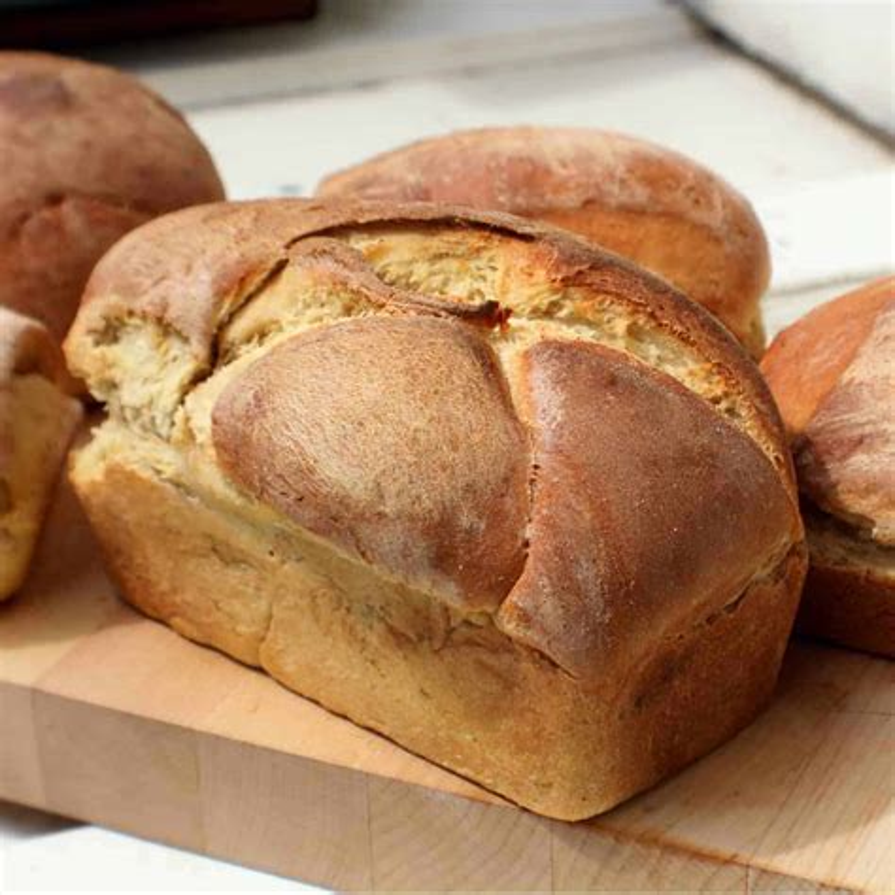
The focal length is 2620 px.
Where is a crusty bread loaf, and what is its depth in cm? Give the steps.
Pixel: (446, 484)
Edge pixels: (84, 308), (780, 648)
Apparent size = √((780 − 84)² + (648 − 308)²) = 775 px
Physical size ≈ 21.0 cm
Depth = focal length × physical size ÷ apparent size = 2620 × 21.0 ÷ 775 = 71.0 cm
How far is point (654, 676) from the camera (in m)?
0.697
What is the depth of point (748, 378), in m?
0.733
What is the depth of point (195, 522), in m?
0.762
